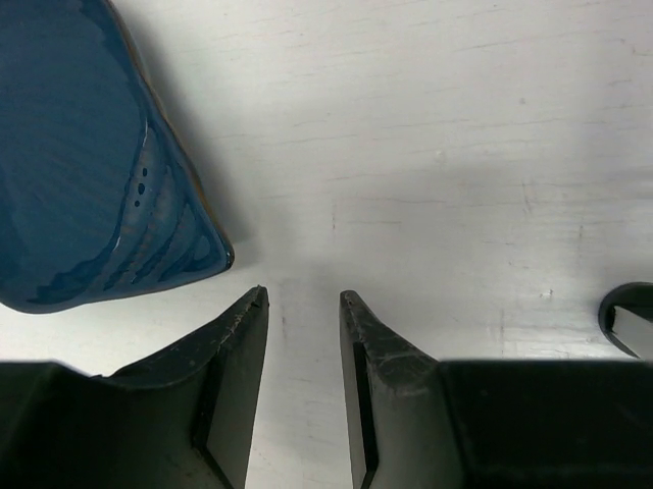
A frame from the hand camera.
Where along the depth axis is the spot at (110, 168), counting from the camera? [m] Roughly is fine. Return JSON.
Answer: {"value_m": 0.18}
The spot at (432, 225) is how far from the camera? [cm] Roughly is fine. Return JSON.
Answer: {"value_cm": 15}
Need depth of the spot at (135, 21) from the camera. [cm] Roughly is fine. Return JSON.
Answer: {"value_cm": 19}
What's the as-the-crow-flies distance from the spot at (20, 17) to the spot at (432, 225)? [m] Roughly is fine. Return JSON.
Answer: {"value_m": 0.20}
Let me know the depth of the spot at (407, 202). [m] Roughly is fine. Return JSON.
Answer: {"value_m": 0.15}
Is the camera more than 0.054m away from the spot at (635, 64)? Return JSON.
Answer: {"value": true}
